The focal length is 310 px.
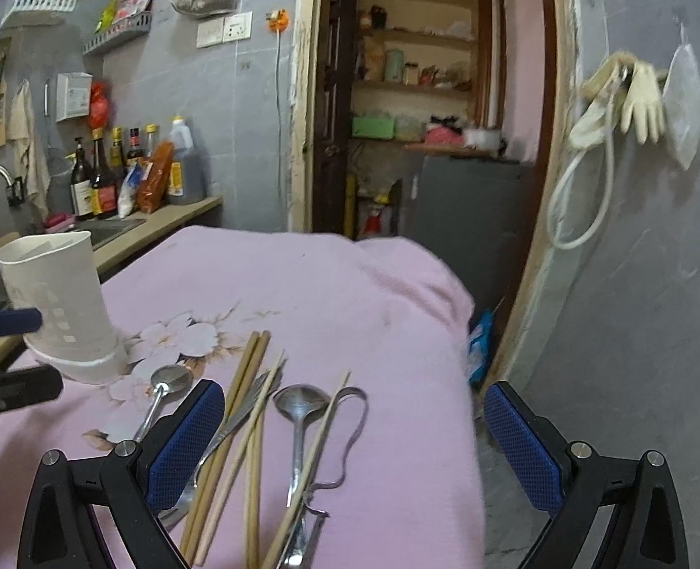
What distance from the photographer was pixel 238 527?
0.431 feet

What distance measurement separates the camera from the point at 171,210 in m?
0.709

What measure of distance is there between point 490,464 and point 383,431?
3.161 feet

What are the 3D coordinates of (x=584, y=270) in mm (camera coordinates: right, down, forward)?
(667, -46, 703)

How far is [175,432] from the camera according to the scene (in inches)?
2.86

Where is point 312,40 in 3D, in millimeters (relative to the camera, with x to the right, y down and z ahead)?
(-98, -633, 618)

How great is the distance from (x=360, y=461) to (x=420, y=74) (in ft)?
6.945

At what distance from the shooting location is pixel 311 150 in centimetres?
78.4

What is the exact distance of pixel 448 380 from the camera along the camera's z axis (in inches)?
9.74

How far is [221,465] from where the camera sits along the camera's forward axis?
167 millimetres

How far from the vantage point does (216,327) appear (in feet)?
0.982

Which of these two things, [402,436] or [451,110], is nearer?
[402,436]

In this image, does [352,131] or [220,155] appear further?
[352,131]

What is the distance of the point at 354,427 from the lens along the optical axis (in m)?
0.205

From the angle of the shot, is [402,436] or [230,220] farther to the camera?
[230,220]

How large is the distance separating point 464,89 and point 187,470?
218.9 centimetres

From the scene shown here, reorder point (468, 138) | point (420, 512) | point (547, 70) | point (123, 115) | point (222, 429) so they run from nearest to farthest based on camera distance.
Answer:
point (420, 512), point (222, 429), point (547, 70), point (123, 115), point (468, 138)

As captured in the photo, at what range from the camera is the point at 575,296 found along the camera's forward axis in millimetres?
740

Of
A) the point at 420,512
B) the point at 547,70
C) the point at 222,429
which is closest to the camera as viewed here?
the point at 420,512

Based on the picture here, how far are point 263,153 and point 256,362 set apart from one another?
2.189ft

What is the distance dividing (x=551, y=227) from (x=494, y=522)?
0.889 meters

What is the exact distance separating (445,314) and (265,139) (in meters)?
0.671

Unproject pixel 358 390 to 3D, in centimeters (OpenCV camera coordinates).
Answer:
(0.7, 8.2, 23.2)
